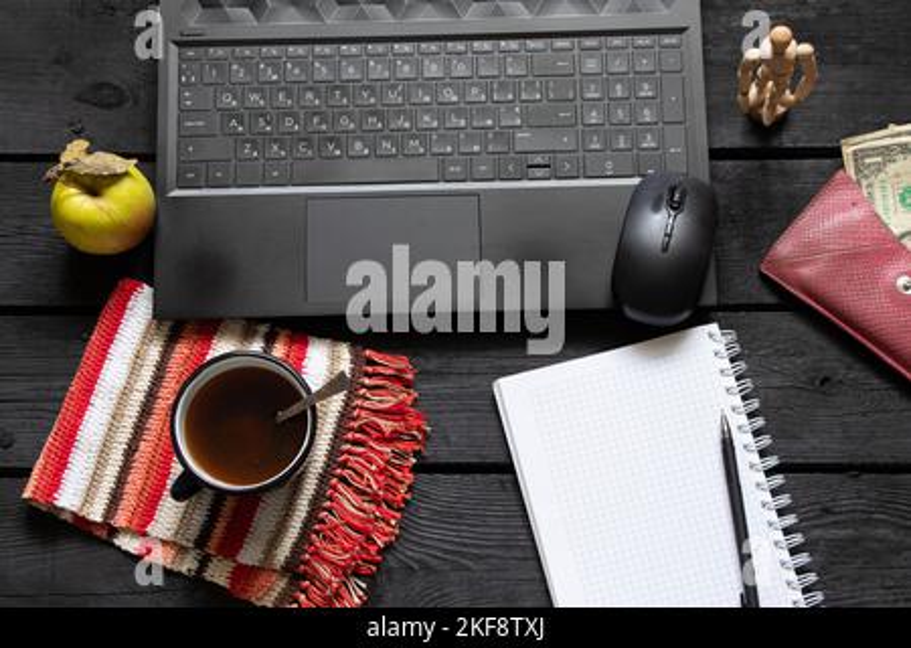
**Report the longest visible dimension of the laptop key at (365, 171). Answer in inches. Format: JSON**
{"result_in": 3.8}

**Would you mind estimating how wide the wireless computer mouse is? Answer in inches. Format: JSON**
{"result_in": 2.3}

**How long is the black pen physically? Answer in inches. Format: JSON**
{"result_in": 4.9}

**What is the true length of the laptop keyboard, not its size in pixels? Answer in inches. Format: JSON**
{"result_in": 13.2}

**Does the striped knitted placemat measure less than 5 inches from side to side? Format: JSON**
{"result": false}

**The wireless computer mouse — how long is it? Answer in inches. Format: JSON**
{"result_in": 3.8}

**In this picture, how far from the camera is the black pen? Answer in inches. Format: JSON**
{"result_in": 40.4}

